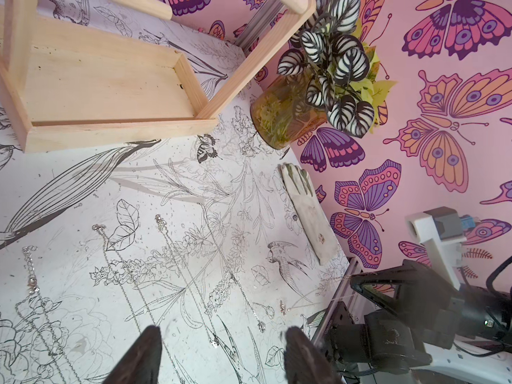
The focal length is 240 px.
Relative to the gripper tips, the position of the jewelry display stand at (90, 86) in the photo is higher.
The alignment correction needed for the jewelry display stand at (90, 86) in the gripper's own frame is 191 millimeters to the left and 78 millimeters up.
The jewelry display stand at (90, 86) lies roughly 372 millimeters from the fingertips.
